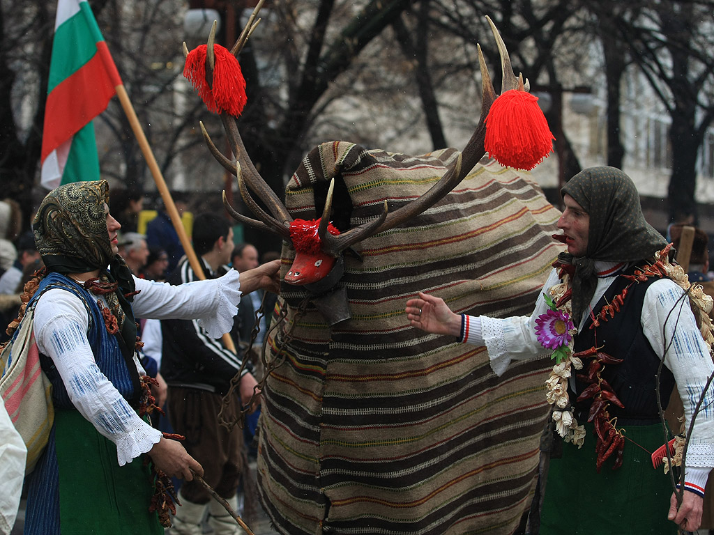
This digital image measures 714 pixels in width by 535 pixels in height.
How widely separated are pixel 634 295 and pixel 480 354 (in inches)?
38.6

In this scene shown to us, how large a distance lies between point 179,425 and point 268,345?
121 cm

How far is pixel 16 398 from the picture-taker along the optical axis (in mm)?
2891

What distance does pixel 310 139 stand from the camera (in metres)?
12.2

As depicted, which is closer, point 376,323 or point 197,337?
point 376,323

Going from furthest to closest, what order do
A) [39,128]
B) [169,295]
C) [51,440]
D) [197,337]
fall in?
[39,128] > [197,337] > [169,295] > [51,440]

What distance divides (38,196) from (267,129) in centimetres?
407

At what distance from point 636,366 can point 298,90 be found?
25.8 feet

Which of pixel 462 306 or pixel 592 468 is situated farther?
pixel 462 306

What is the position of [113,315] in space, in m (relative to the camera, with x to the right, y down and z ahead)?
(-0.98, 0.19, 3.15)

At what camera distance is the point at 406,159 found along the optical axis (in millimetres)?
3877

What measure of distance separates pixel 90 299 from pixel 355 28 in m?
7.58

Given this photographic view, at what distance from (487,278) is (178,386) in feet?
7.51

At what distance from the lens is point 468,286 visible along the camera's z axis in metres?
3.75

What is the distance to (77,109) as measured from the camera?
17.7 feet

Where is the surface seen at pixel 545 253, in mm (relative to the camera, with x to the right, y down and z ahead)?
(1049, -76, 4340)

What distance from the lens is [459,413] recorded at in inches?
144

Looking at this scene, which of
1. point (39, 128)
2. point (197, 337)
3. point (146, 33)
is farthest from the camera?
point (146, 33)

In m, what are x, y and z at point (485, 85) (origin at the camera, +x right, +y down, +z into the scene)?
(0.57, -0.80, 3.44)

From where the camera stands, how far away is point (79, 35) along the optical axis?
5430mm

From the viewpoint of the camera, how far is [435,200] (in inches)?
138

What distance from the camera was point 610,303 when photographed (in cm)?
300

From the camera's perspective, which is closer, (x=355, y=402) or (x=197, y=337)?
(x=355, y=402)
